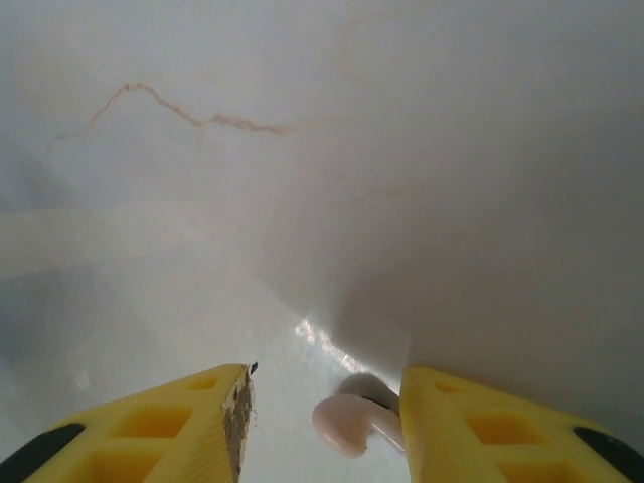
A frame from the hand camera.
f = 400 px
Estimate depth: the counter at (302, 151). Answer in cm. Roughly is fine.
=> 10
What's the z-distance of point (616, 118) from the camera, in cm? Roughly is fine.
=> 7
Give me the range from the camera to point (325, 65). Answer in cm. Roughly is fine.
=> 9
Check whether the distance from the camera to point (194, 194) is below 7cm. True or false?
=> False.
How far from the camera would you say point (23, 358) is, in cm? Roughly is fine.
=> 21
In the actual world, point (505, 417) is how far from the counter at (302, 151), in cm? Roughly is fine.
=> 7
